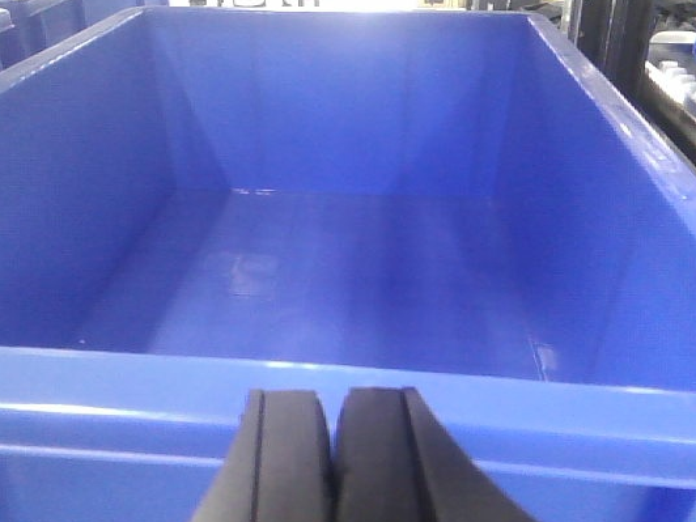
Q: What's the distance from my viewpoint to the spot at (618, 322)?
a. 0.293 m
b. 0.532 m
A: a.
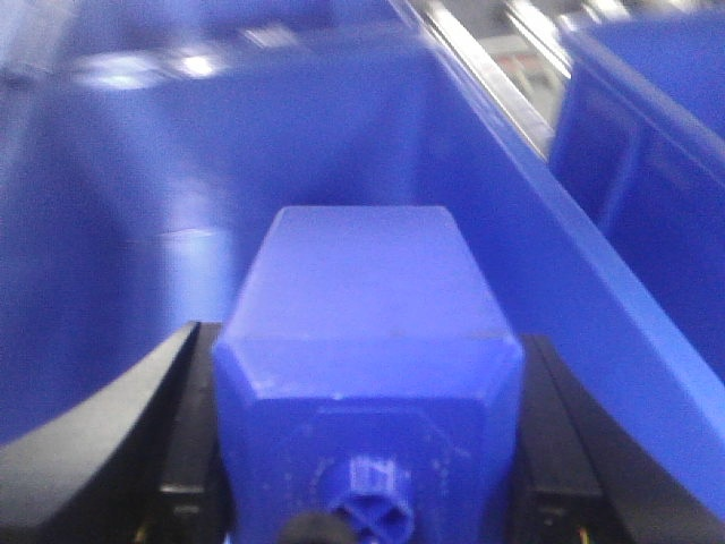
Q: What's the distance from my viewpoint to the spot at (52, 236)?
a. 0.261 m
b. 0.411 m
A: b.
